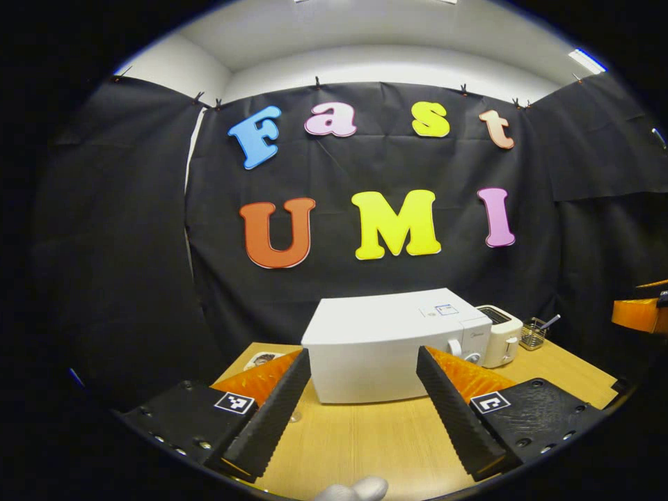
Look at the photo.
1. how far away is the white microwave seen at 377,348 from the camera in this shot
It's 37.3 cm away.
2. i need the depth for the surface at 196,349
That's 73.4 cm.
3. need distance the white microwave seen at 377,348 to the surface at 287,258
roughly 56.0 cm
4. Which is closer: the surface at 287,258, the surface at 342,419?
The surface at 342,419, by the look of it.
